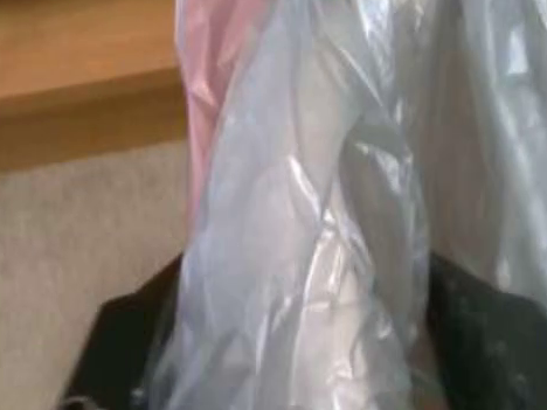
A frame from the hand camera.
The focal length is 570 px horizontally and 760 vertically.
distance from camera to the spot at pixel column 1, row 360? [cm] 37
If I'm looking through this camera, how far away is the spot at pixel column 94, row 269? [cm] 40
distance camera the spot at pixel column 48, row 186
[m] 0.44
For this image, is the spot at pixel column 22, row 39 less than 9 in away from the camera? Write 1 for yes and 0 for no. 0
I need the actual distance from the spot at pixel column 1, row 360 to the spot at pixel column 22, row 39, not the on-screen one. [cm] 17
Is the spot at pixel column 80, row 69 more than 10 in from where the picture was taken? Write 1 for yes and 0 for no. 1
